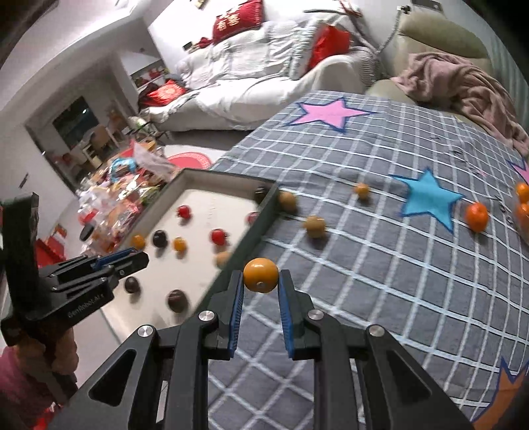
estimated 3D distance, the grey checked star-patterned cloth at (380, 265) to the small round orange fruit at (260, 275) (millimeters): 147
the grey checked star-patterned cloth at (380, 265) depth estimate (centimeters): 18.7
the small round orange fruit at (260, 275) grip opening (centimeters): 2.1
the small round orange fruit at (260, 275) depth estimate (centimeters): 11.8
